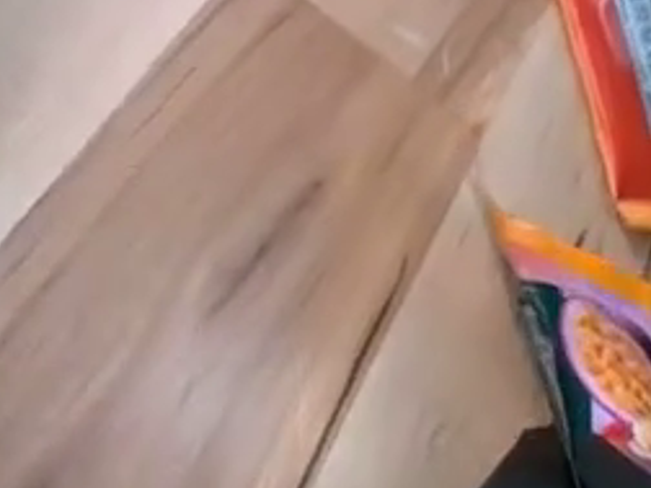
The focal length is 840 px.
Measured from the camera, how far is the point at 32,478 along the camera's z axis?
0.09 meters

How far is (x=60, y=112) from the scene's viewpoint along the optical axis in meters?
0.11

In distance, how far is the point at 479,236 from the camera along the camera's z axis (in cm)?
12.4

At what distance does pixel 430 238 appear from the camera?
0.398ft

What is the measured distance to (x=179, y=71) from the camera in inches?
4.62

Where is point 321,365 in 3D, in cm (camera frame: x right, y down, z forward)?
(0.0, 1.6, 10.8)

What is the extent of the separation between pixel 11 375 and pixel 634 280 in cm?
8.8

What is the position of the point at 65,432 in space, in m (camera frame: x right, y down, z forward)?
(-0.027, 0.020, 0.095)

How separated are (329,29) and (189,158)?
0.03m

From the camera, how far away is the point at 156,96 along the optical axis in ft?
0.38

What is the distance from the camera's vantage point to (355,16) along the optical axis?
132 millimetres

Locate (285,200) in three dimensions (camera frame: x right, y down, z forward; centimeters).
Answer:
(-0.5, -0.6, 11.5)

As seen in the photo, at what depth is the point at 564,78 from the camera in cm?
14.4

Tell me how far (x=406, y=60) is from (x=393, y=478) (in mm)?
64

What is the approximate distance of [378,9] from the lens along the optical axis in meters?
0.13

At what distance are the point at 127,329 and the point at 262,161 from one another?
2.9 centimetres

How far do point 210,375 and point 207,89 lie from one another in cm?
3.9

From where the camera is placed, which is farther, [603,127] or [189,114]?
[603,127]

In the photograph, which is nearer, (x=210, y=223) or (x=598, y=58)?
(x=210, y=223)

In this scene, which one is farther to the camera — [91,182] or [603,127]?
[603,127]
